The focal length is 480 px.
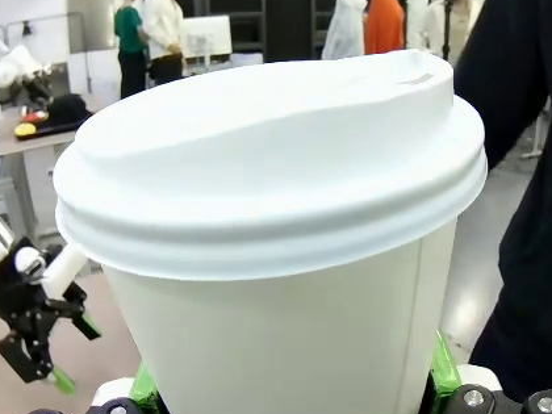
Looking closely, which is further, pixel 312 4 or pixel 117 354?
pixel 312 4

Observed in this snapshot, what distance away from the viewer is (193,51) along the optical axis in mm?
4900

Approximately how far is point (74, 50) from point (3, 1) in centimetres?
119.3

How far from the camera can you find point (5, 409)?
565 millimetres

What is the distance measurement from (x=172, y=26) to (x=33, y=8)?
8.598 ft

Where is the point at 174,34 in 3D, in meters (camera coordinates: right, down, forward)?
(-0.915, -1.539, 4.045)

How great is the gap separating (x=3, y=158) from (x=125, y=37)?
2610 millimetres

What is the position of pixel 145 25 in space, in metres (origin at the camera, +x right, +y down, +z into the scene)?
(-1.167, -1.612, 3.958)

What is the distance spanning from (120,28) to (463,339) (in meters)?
4.097

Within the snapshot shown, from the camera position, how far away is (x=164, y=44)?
157.92 inches

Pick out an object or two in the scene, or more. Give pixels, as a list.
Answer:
- cup [287, 280]

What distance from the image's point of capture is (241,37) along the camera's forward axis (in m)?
6.638

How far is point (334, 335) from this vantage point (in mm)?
77

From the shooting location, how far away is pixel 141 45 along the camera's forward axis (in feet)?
14.291

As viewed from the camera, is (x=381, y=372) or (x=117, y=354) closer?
(x=381, y=372)

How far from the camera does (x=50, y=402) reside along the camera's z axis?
588mm

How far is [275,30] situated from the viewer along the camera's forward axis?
22.424ft

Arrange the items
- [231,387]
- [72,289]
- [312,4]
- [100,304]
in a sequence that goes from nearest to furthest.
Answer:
[231,387] → [72,289] → [100,304] → [312,4]
